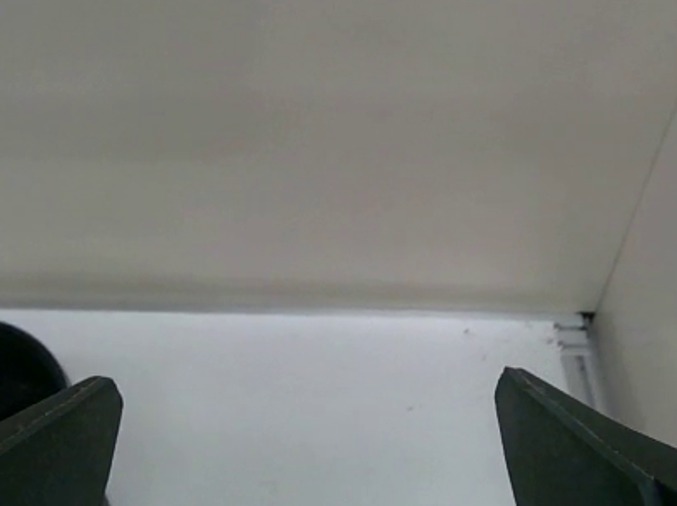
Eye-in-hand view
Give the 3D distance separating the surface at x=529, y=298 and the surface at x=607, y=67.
30.7cm
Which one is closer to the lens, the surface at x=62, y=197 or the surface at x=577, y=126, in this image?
The surface at x=577, y=126
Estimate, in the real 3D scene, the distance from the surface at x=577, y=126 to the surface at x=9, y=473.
66.2cm
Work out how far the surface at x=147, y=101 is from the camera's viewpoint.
68.0cm
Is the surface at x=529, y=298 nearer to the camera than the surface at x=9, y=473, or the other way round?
The surface at x=9, y=473
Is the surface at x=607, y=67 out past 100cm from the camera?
Nope
